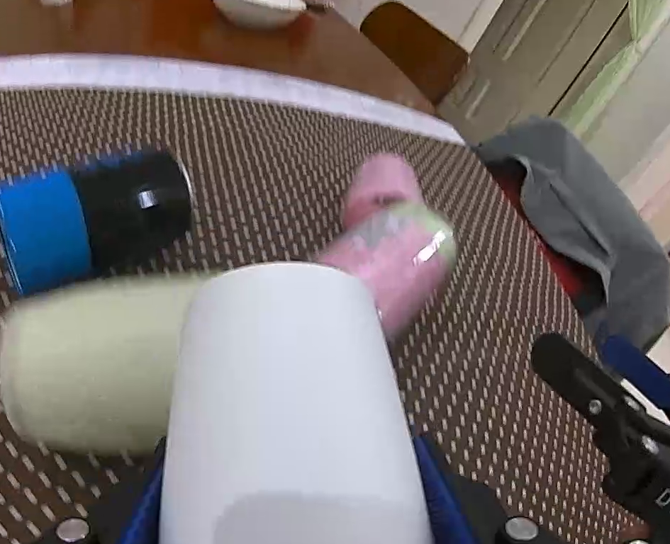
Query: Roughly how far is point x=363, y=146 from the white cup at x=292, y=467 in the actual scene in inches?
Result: 17.2 in
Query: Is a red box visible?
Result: nope
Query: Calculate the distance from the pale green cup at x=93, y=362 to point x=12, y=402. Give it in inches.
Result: 1.6 in
